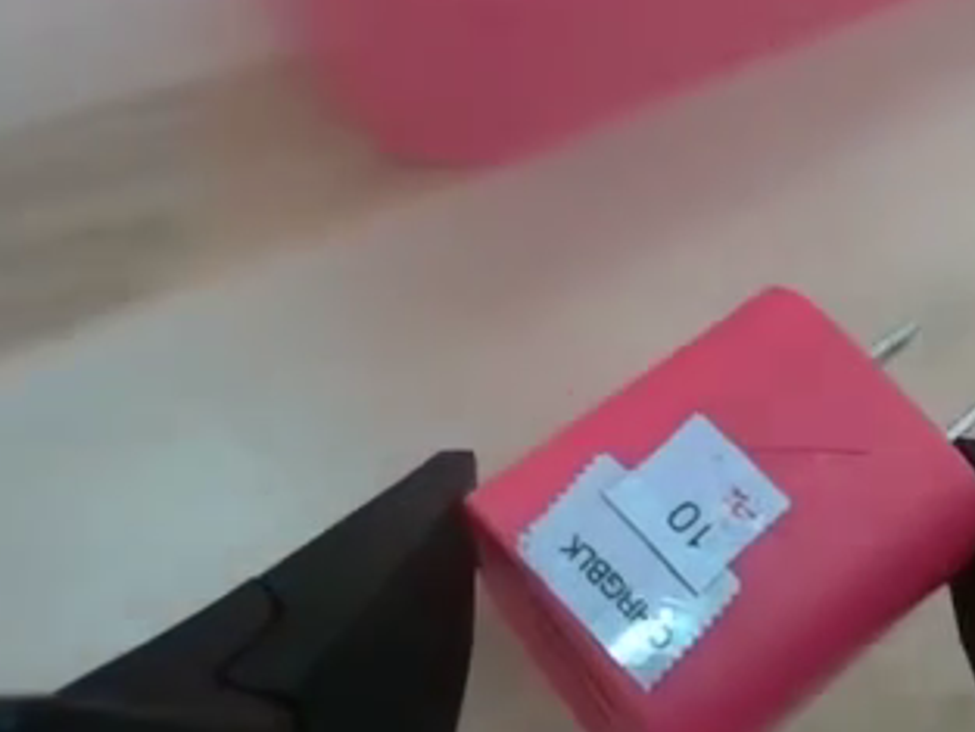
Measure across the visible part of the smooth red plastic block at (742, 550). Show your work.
Actual size ≈ 2.9 cm
Edge pixels: (624, 389), (833, 673)
Apparent size = √((833 − 624)² + (673 − 389)²) = 353 px
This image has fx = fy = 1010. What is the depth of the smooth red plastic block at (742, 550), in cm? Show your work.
Distance = focal length × actual size ÷ apparent size = 1010 × 2.9 ÷ 353 = 8.3 cm
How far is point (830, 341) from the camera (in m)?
0.089
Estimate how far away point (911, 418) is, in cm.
8.7
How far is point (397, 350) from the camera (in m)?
0.131
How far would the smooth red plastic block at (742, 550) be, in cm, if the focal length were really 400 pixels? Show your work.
Distance = focal length × actual size ÷ apparent size = 400 × 2.9 ÷ 353 = 3.3 cm
